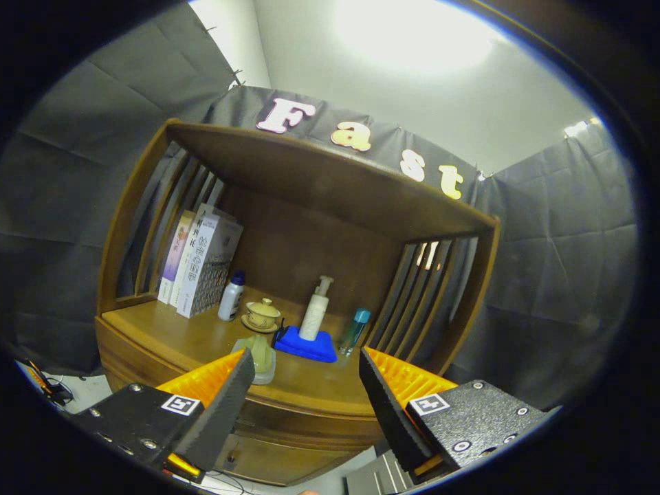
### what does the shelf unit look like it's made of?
It looks like it's made of wood.

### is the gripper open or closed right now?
The gripper is open.

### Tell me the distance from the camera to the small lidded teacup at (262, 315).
~43.9 centimeters.

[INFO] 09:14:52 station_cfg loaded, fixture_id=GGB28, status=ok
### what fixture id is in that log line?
The fixture id is GGB28.

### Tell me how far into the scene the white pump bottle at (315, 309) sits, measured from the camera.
~48.9 centimeters.

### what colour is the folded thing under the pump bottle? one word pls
Blue

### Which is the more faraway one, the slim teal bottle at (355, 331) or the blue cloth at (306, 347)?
The slim teal bottle.

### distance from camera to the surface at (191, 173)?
~35.9 centimeters.

